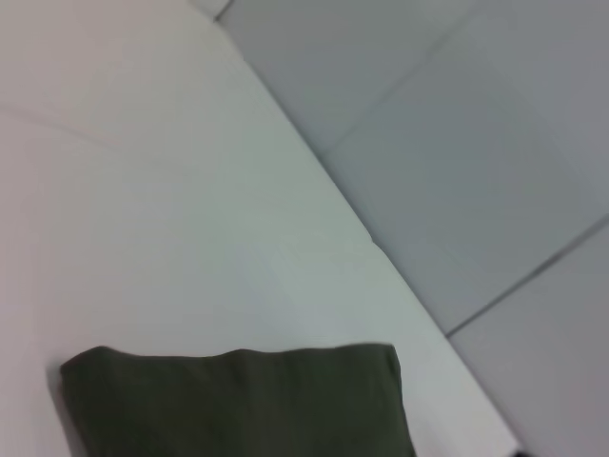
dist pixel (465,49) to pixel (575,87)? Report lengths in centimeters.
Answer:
17.0 centimeters
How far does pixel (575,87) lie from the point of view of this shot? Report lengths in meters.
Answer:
0.809 meters
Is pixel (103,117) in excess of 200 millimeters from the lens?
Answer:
yep
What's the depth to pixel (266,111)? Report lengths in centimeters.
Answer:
94.1 centimeters
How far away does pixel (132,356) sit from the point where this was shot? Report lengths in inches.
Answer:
12.0 inches
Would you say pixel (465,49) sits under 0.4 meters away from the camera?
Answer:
nope
